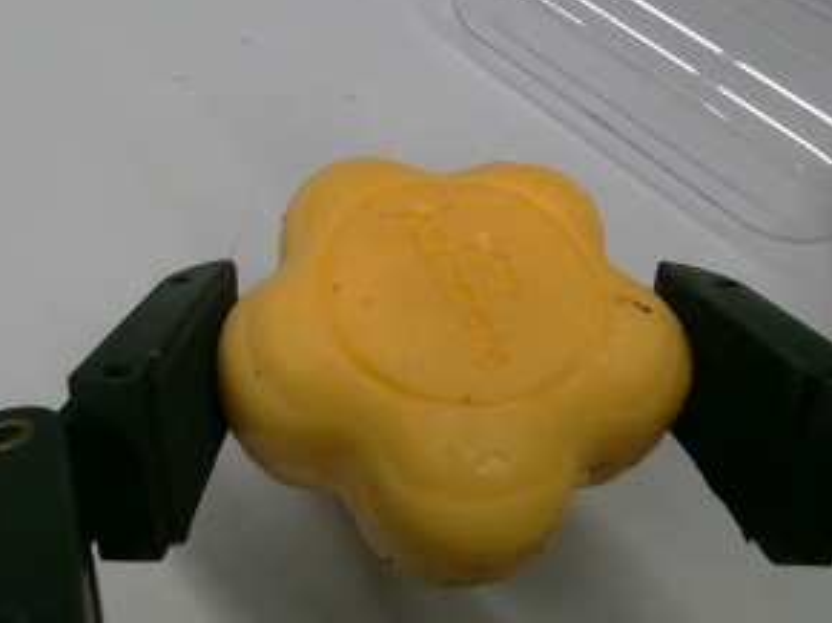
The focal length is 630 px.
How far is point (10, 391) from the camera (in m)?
0.13
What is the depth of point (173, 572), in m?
0.12
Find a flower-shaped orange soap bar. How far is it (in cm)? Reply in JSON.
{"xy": [457, 357], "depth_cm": 6.9}
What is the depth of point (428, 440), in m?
0.07
